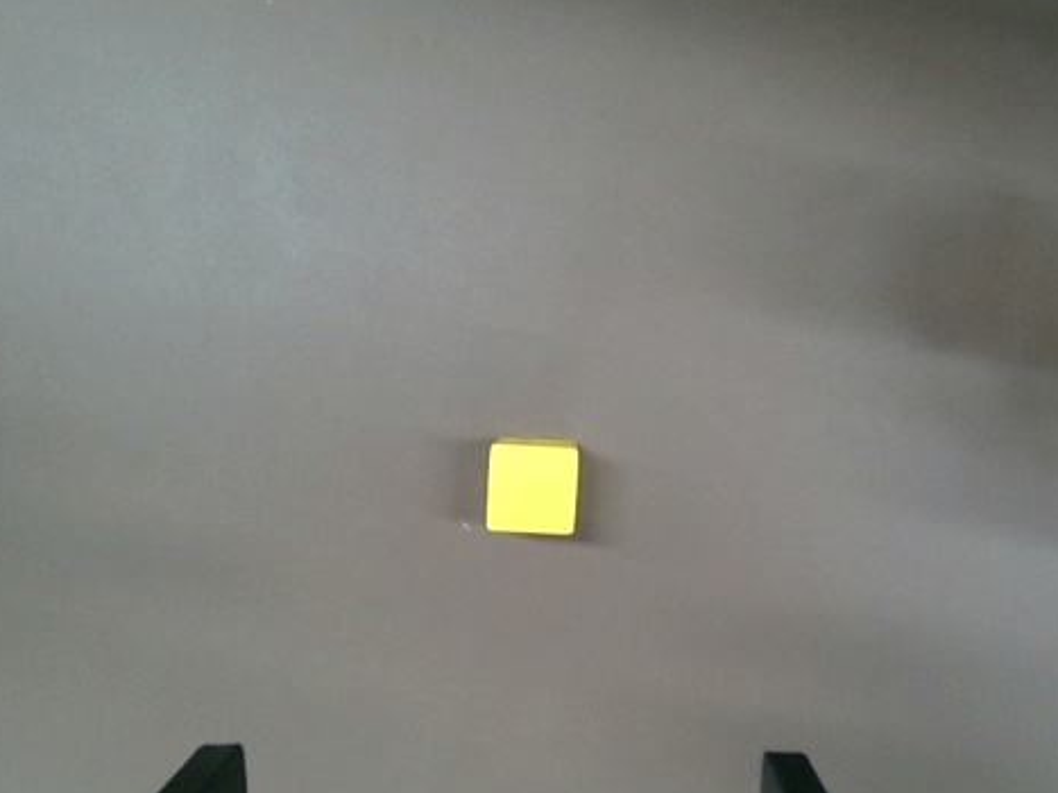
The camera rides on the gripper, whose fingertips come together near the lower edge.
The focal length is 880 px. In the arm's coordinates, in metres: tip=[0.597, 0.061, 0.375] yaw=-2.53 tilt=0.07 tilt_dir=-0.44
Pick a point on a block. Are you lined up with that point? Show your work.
Block: at (533, 488)
Where the gripper would land: (564, 532)
Gap right in the picture ≈ -0.016 m
Gap up in the picture ≈ 0.025 m
Picture right, in the arm's axes = (cos(yaw), sin(yaw)) = (cos(-2.53), sin(-2.53)) = (-0.819, -0.574)
Picture up, in the arm's axes = (-sin(yaw), cos(yaw)) = (0.574, -0.819)
Move = gap right × picture right + gap up × picture up = -0.016 × (-0.819, -0.574) + 0.025 × (0.574, -0.819) = (0.027, -0.011) m
New position = tip + move = (0.597, 0.061) + (0.027, -0.011) = (0.624, 0.050) m
Length of the move = √(0.027² + (-0.011)²) = 0.029 m
Lined up (within 0.02 m)? 0.029 ≥ 0.02, so no
